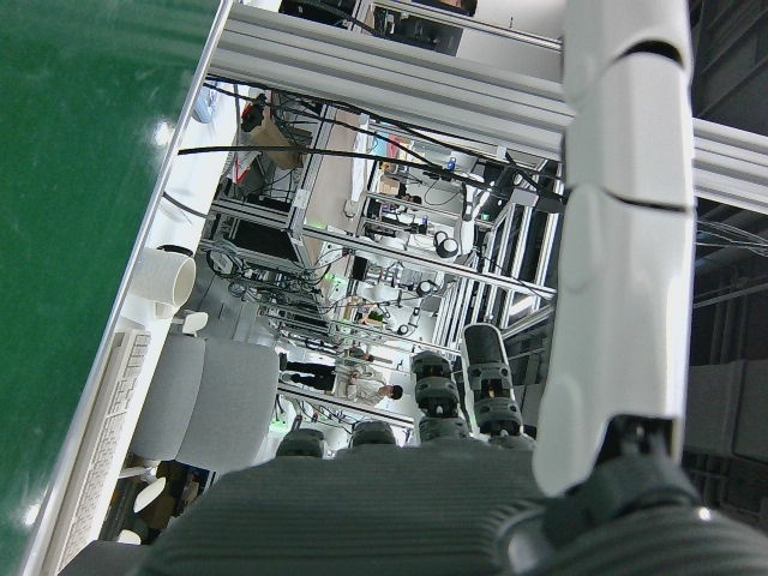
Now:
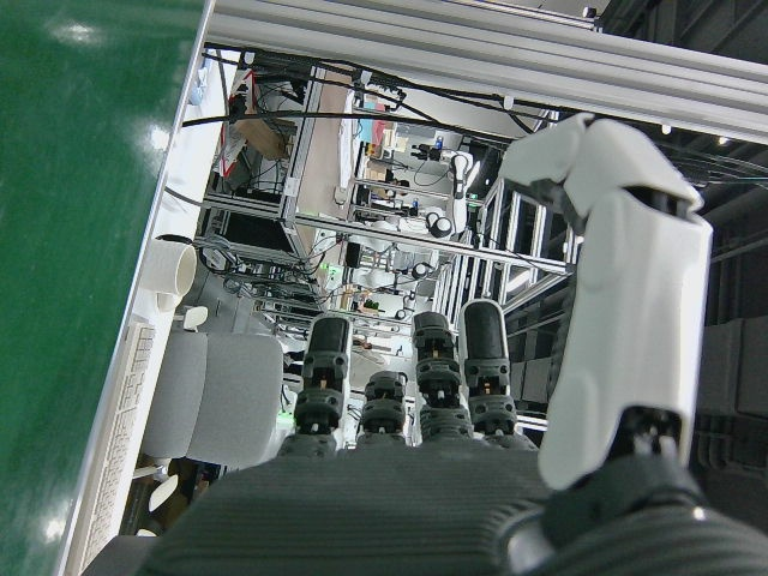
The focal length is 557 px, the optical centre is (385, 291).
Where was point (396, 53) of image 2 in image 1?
[394, 99]
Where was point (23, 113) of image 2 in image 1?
[4, 179]
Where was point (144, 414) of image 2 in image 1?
[134, 418]
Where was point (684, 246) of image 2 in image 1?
moved
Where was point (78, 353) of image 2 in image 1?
[48, 389]
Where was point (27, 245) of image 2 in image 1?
[0, 296]
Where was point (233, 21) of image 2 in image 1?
[237, 57]
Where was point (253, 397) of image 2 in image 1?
[246, 405]
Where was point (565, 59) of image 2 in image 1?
[558, 115]
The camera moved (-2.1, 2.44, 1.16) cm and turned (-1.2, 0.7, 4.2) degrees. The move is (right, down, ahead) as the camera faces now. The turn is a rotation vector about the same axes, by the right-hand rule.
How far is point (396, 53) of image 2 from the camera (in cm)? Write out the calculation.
Match in image 1: (394, 99)
Lens distortion: small
With the camera's turn undone = (394, 99) rotated by (1.2, -0.7, -4.2) degrees = (373, 86)
Shift in y = 86 − 53 = 33 px
Pixels from centre = 86 − 291 = -205 px
Depth = (focal length × move down − pixels from centre × move ahead) / shift = (557 × 2.44 − (-205) × 1.16) / 33 = (1359.08 − (-237.8)) / 33 = 1596.88 / 33 = 48.4 cm
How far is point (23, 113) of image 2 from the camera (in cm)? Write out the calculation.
Match in image 1: (4, 179)
Lens distortion: small
With the camera's turn undone = (4, 179) rotated by (1.2, -0.7, -4.2) degrees = (-15, 195)
Shift in y = 195 − 113 = 82 px
Pixels from centre = 195 − 291 = -96 px
Depth = (focal length × move down − pixels from centre × move ahead) / shift = (557 × 2.44 − (-96) × 1.16) / 82 = (1359.08 − (-111.36)) / 82 = 1470.44 / 82 = 17.9 cm
